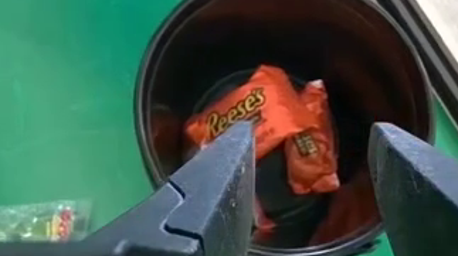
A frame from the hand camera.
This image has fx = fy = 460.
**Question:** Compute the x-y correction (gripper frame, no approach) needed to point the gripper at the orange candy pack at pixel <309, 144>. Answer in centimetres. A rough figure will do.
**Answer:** 1 to the right, 10 down

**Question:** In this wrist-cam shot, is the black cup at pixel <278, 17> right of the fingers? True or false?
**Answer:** false

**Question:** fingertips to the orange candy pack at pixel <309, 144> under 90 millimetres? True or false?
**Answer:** false

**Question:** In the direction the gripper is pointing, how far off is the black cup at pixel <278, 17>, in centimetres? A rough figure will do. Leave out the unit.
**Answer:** 18

